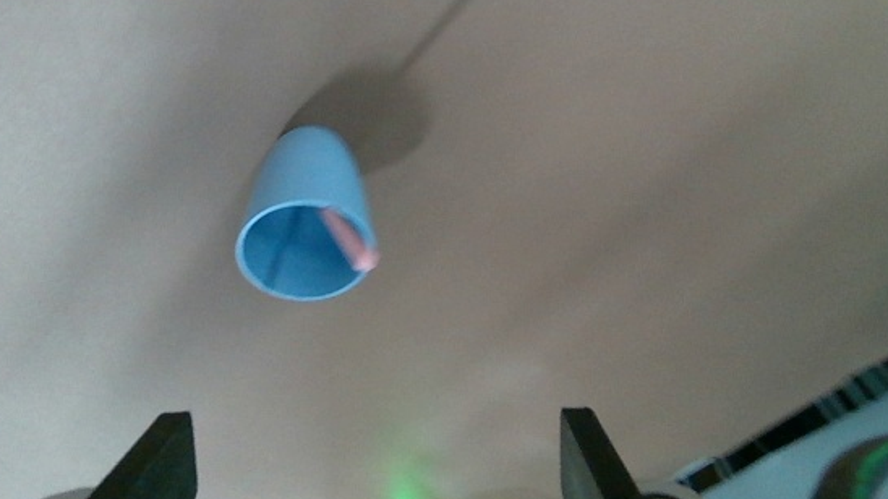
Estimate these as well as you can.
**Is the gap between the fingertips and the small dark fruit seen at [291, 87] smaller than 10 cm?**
I don't see the small dark fruit anywhere in the frame.

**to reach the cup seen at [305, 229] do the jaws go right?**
No

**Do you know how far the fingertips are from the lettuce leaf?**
I can't spot any lettuce leaf.

